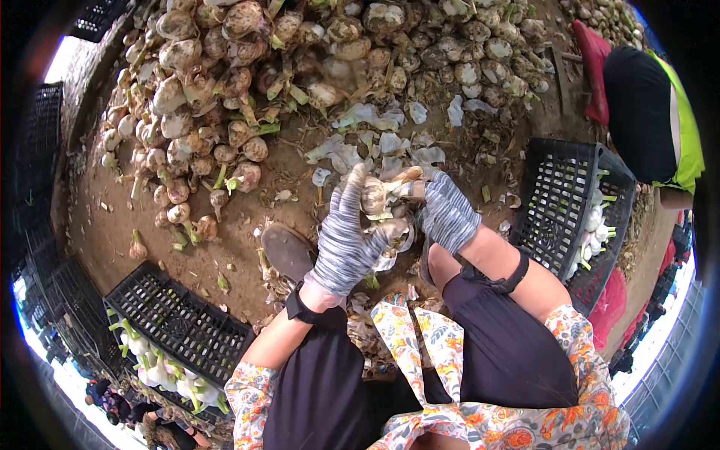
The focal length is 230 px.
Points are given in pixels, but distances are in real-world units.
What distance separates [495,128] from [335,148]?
364 millimetres

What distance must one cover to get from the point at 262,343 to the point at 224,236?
0.30 m

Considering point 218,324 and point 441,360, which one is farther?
point 218,324

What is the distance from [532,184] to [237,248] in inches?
28.99

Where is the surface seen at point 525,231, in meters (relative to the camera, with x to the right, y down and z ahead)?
(0.430, 0.009, 0.483)

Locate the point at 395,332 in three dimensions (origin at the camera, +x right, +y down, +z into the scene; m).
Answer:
(0.045, 0.128, 0.262)

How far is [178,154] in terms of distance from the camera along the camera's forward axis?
30.5 centimetres

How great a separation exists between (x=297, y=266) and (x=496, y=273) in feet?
1.19

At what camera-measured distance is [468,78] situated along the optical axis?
13.07 inches

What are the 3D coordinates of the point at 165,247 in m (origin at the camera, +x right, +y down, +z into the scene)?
(-0.546, 0.055, 0.476)

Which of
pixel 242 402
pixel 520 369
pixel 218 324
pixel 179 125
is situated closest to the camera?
pixel 520 369

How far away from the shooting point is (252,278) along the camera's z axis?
1.698ft

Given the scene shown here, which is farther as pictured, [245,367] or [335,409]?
[245,367]

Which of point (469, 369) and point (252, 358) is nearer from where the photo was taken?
point (469, 369)

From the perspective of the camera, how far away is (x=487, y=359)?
0.21m

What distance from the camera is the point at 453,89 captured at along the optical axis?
0.39 meters

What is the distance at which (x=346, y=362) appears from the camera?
275mm

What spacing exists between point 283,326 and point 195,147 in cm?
32.3

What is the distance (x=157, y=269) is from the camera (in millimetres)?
477

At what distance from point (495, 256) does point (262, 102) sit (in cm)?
44.1

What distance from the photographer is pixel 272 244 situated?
17.51 inches

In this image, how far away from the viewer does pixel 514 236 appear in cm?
51.0

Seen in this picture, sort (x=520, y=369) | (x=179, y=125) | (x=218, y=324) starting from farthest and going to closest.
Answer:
(x=218, y=324) → (x=179, y=125) → (x=520, y=369)
